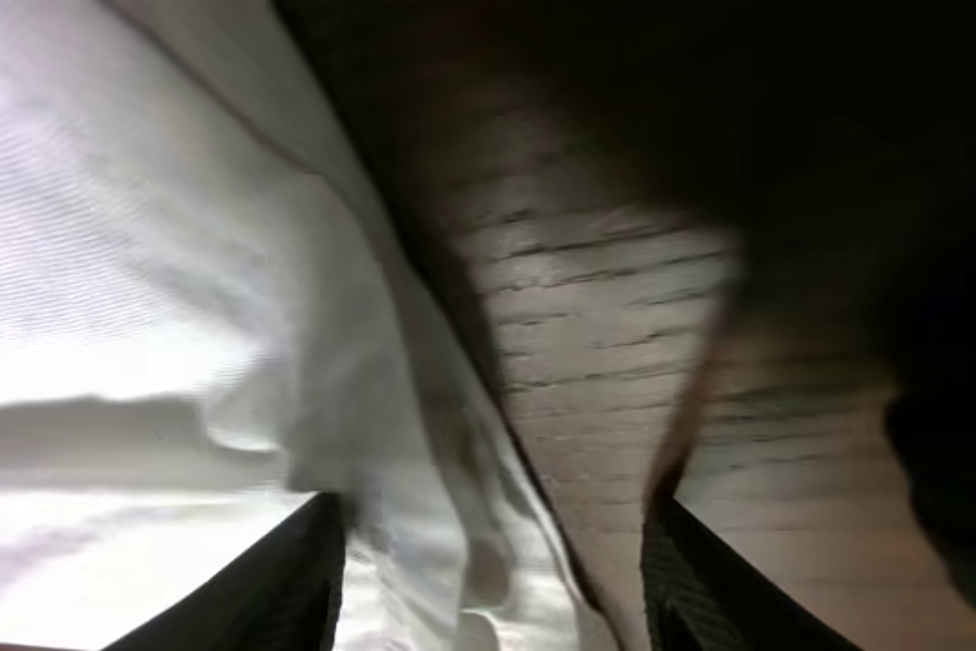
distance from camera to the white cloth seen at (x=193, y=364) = 3 inches
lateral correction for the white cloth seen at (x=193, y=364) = left
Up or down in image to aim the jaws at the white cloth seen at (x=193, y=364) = up
